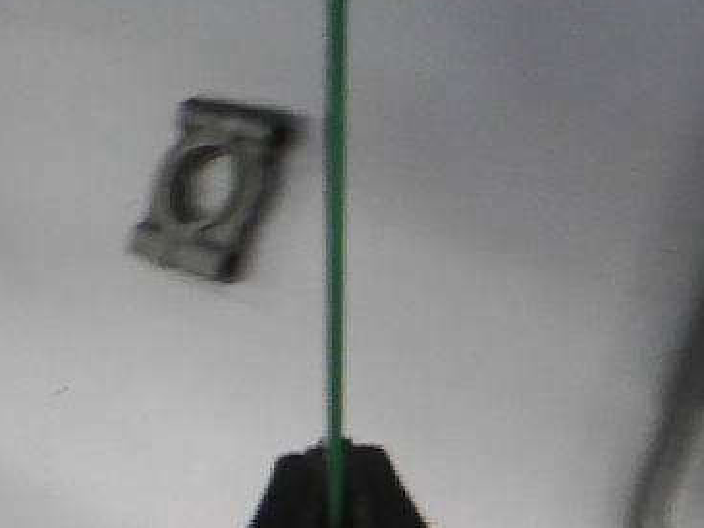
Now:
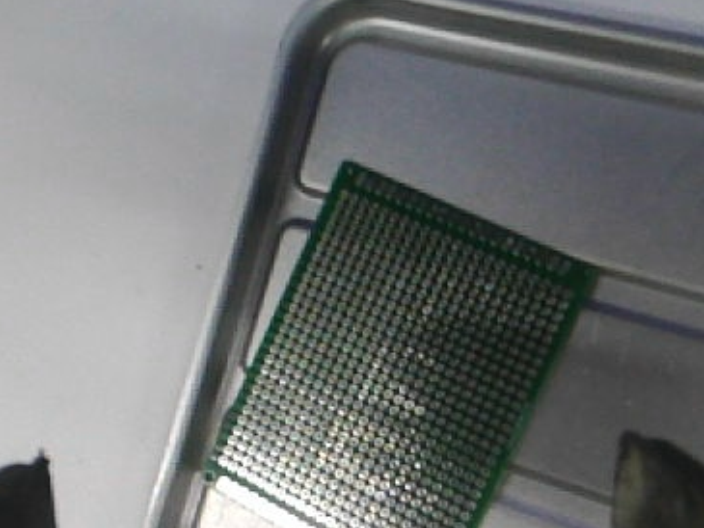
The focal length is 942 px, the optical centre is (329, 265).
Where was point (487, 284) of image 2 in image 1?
out of view
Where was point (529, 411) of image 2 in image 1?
out of view
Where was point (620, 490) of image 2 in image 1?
on the gripper
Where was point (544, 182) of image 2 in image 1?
out of view
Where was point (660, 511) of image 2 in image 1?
on the gripper
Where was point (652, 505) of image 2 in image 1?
on the gripper
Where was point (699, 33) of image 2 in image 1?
out of view
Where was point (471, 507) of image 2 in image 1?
out of view
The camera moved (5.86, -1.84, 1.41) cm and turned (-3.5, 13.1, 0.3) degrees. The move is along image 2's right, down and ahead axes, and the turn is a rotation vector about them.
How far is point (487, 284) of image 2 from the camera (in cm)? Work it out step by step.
Same point in image 1: out of view, so can't triangulate
Depth: about 19.1 cm
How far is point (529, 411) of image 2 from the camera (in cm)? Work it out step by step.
Same point in image 1: out of view, so can't triangulate
Depth: about 18.7 cm
